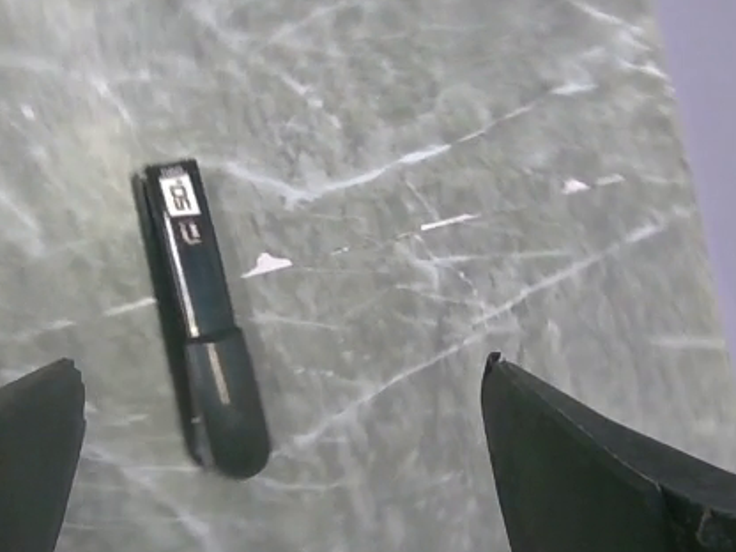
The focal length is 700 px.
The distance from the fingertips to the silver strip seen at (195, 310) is 6 in.
